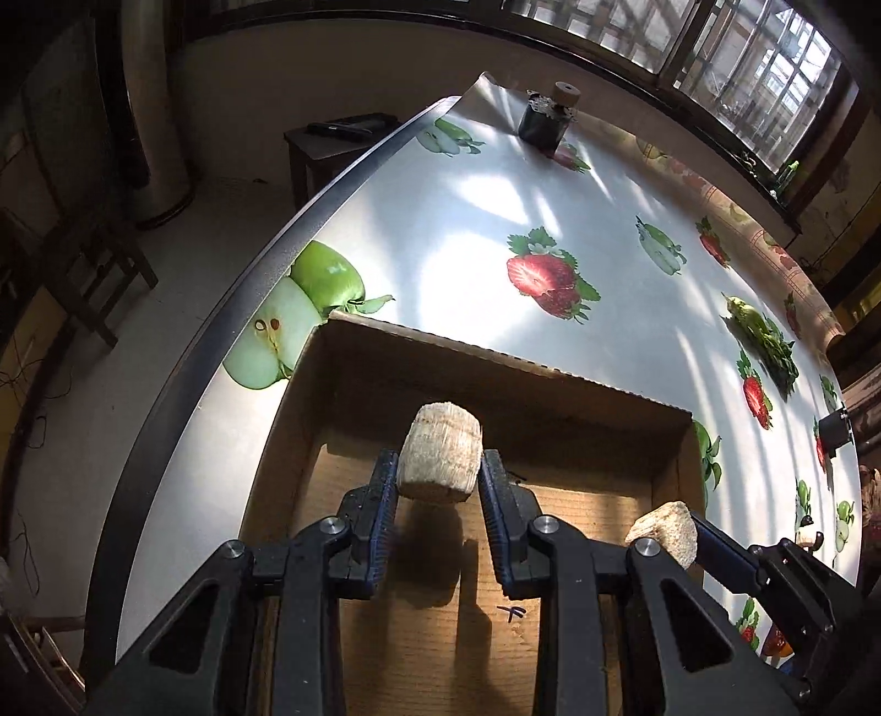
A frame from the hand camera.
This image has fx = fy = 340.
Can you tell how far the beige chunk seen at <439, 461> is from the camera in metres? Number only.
0.099
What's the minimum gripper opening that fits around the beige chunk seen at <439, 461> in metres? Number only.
0.025
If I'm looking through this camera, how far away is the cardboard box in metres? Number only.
0.165
